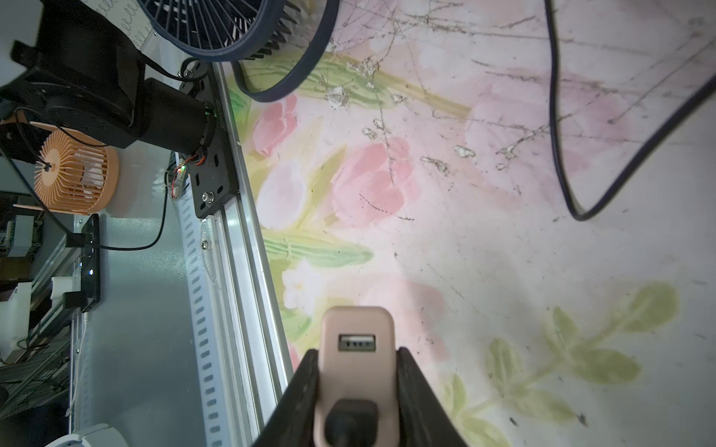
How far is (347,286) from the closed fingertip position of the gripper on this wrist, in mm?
94

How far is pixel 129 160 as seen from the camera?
0.434m

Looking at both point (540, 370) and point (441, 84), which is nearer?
point (540, 370)

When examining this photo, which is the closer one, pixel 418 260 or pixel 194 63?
pixel 418 260

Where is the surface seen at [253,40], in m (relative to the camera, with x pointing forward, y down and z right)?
(0.200, -0.134, -0.080)

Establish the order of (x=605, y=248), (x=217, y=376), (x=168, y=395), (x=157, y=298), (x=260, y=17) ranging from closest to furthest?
1. (x=605, y=248)
2. (x=260, y=17)
3. (x=217, y=376)
4. (x=168, y=395)
5. (x=157, y=298)

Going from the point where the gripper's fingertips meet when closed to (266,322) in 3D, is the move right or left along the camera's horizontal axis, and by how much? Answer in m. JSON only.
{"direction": "left", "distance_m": 0.080}

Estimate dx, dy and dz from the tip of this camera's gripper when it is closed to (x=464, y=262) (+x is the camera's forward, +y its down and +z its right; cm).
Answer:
(5.3, -2.8, 6.5)

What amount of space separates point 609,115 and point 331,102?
0.178 meters

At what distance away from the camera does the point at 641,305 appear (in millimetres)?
110

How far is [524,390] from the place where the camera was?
12.8cm

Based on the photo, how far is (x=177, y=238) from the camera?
322mm

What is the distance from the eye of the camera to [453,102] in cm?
16.1

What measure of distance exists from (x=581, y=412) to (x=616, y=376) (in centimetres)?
2.2

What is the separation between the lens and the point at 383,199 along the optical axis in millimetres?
180

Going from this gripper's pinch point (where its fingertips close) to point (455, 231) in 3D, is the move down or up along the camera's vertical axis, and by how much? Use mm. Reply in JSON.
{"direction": "up", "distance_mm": 44}

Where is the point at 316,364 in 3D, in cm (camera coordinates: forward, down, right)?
(8.4, 4.5, -1.3)

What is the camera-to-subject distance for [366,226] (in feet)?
0.609

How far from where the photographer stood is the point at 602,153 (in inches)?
4.77

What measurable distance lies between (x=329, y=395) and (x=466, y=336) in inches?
3.88

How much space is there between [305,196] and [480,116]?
143mm

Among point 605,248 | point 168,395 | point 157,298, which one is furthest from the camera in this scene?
point 157,298

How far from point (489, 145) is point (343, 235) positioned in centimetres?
11.3

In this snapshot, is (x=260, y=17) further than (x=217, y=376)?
No

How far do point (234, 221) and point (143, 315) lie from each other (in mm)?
221

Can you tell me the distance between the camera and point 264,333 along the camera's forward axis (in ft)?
0.749

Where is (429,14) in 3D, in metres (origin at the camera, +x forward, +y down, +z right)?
(0.176, -0.135, 0.053)
